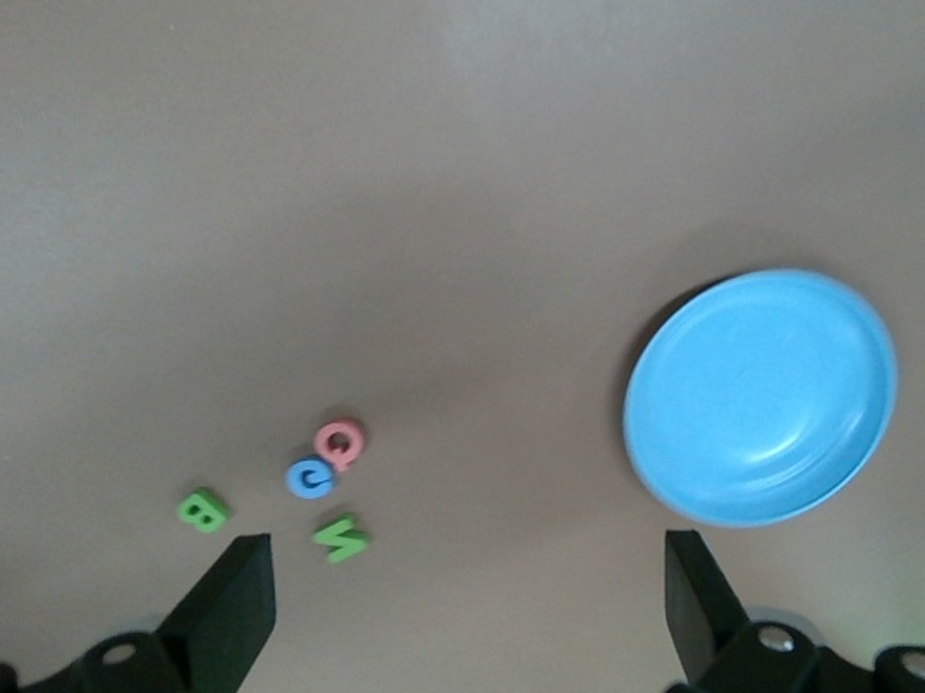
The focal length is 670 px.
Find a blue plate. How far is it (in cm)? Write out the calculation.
Position in the image: (759, 403)
Opposite edges: (659, 499), (861, 297)
Size in the image = √((861 − 659)² + (499 − 297)²) = 286 px
Actual size ≈ 20.1 cm
Depth = focal length × actual size / size in the image = 670 × 20.1 / 286 = 47.1 cm
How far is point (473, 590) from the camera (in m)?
0.528
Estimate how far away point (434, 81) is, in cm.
41.8
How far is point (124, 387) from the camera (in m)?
0.460
